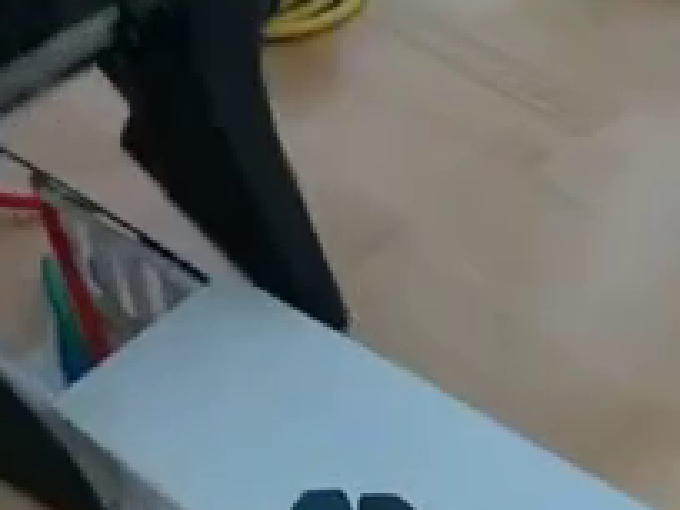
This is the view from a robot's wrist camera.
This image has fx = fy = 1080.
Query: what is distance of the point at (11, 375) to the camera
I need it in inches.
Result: 8.1
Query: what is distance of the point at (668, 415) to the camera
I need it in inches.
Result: 10.2
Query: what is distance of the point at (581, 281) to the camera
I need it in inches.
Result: 11.7
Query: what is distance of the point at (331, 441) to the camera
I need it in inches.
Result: 7.7
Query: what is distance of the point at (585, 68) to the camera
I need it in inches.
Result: 14.9
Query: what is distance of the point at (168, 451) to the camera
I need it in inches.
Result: 7.7
